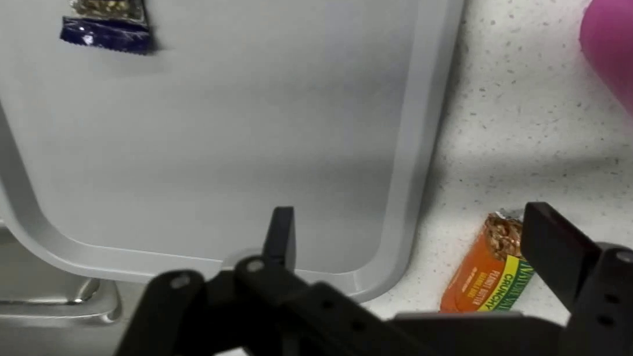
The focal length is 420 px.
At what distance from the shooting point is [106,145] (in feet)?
0.98

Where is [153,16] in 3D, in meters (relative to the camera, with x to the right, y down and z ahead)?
(-0.094, -0.093, 0.245)

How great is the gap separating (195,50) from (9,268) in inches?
14.73

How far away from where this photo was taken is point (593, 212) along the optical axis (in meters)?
0.28

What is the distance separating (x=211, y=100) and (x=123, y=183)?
0.10 meters

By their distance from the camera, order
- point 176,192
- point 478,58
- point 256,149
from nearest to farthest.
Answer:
point 478,58, point 256,149, point 176,192

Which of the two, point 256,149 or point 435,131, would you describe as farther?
point 256,149

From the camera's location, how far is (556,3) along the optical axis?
217 mm

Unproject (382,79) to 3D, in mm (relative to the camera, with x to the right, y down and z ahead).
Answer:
(39, -58, 248)

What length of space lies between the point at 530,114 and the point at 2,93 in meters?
0.34

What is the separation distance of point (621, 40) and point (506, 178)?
0.382 feet

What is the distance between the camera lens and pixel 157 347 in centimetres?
8.5

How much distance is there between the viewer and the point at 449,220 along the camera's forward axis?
299mm

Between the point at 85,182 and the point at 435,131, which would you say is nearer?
the point at 435,131

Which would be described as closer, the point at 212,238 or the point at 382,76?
the point at 382,76

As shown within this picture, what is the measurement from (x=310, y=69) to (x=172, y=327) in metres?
0.19

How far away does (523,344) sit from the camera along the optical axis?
0.08m

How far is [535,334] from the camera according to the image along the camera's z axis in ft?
0.28

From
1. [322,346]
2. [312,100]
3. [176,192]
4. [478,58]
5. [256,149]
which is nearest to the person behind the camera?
[322,346]

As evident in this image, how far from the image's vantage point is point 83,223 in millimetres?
340

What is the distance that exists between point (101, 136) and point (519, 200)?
0.942ft

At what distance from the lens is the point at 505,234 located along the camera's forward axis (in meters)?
0.27

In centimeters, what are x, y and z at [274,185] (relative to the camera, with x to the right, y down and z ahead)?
(-2.9, 0.5, 29.8)
